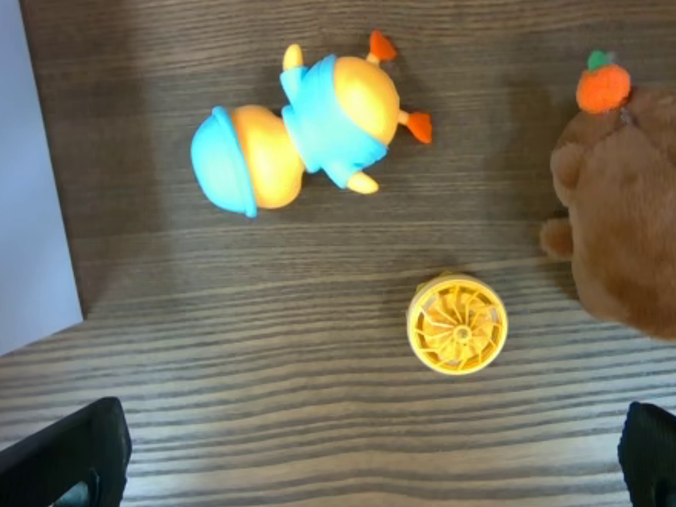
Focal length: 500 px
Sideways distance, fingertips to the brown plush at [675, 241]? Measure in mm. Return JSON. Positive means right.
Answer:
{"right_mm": 113}
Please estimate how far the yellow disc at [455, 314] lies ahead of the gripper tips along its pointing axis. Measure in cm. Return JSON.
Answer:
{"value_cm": 14.2}
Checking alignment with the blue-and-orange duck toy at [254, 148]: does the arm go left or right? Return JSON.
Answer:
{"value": "left"}
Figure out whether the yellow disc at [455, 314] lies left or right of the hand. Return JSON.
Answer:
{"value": "right"}
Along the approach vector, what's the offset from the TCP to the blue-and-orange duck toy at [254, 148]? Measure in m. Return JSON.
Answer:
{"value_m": 0.151}
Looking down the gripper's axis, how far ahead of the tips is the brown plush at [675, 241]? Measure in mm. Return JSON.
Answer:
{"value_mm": 101}
